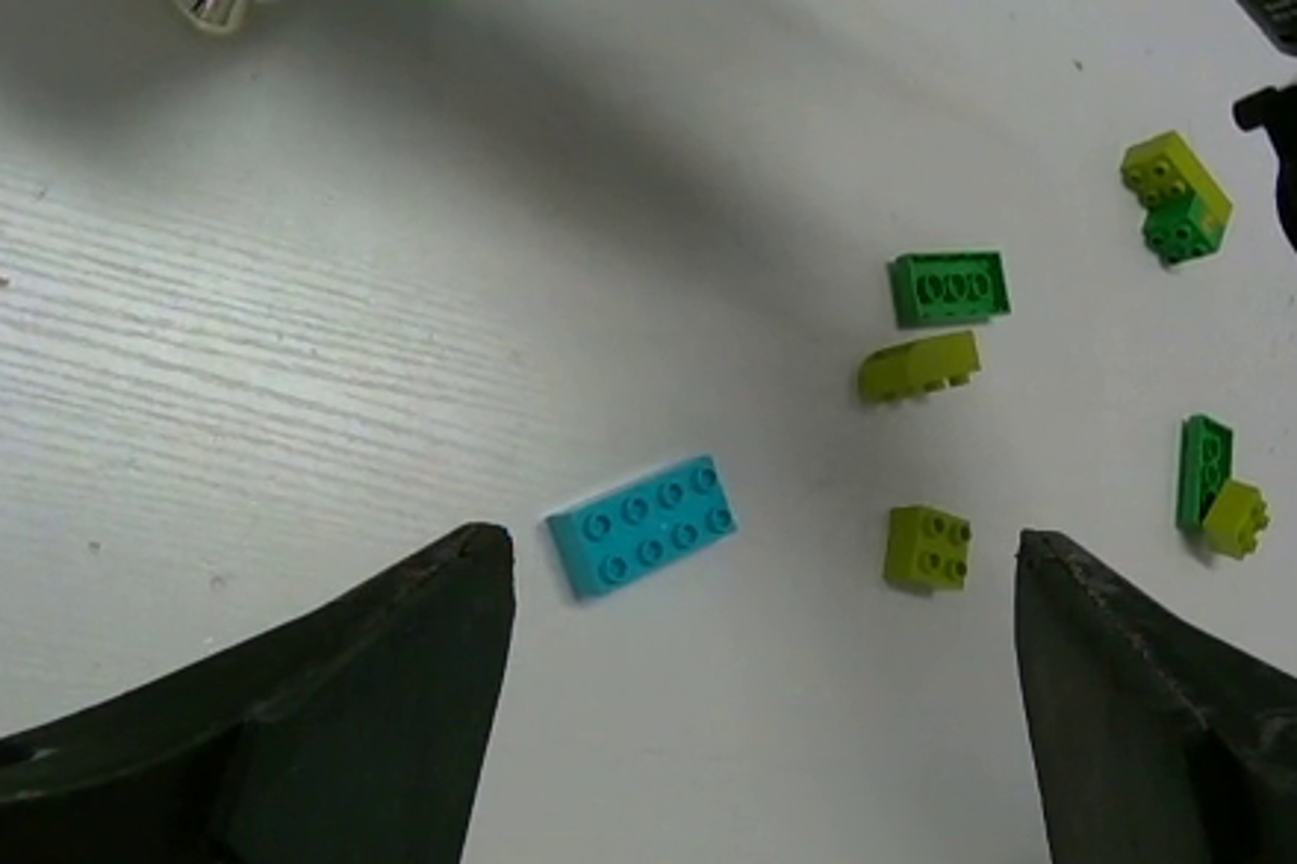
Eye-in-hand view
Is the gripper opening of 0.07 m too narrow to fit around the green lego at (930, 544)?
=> no
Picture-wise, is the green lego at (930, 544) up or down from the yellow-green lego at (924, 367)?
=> down
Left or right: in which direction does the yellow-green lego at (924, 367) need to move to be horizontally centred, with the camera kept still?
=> left
